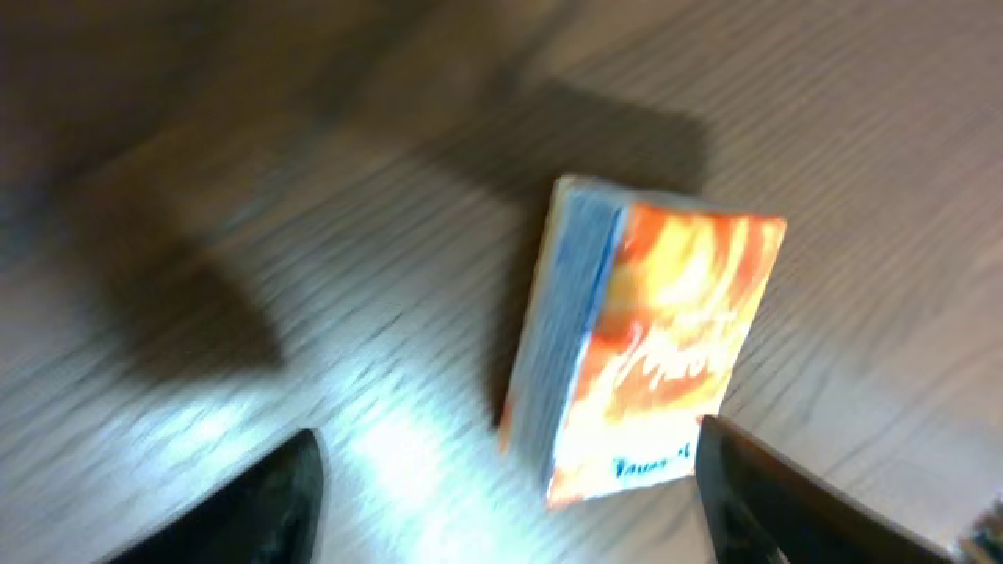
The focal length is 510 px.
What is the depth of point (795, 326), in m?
0.182
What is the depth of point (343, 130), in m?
0.095
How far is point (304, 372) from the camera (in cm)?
10.8
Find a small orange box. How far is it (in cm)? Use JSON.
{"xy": [651, 339], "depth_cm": 10.7}
